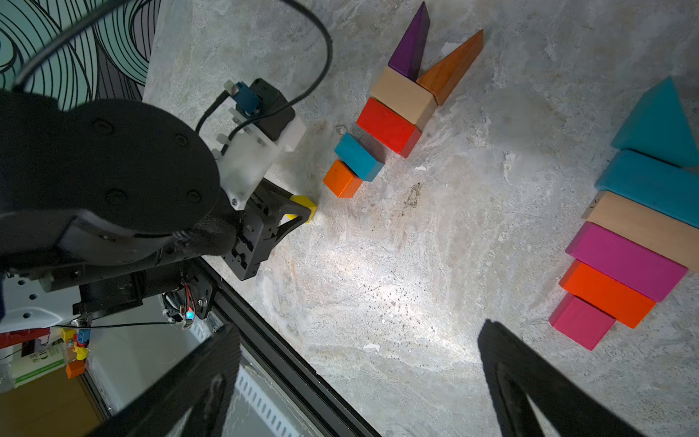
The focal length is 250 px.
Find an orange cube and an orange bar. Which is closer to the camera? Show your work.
Orange cube: pixel (342, 178), depth ~ 27.4 cm
Orange bar: pixel (607, 293), depth ~ 19.0 cm
Compare the depths: 19.0 < 27.4
Closer: orange bar
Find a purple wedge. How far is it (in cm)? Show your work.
Location: (411, 46)
Opposite edges: (400, 74), (430, 21)
Size in the image = sqrt((430 - 400)**2 + (74 - 21)**2) = 61 px
True size ~ 6.4 cm
Distance from the camera = focal length * true size / size in the image = 250 * 6.4 / 61 = 26.2 cm
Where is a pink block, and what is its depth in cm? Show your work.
Location: (580, 322)
Opposite edges: (570, 338), (591, 305)
Size in the image = sqrt((591 - 570)**2 + (338 - 305)**2) = 39 px
True size ~ 3.0 cm
Distance from the camera = focal length * true size / size in the image = 250 * 3.0 / 39 = 19.2 cm
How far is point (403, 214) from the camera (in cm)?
26.8
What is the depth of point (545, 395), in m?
0.065
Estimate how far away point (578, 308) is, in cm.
19.7
